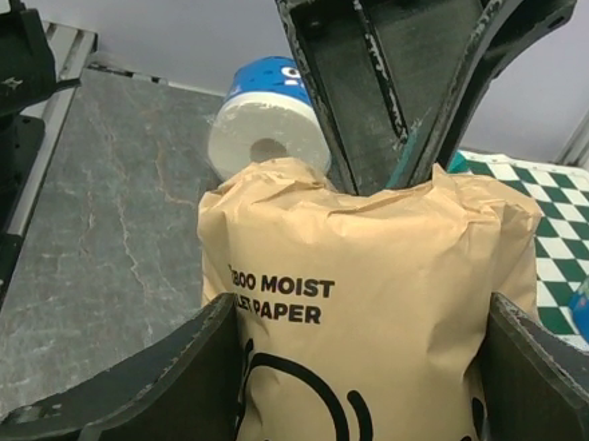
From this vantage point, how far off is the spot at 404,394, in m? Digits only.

0.116

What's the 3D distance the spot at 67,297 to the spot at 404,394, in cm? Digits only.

36.7

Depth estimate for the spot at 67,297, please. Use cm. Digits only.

43.4

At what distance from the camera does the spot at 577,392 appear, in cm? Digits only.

7.9

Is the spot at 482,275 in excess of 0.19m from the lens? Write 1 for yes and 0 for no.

0

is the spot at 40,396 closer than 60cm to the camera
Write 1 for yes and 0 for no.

1

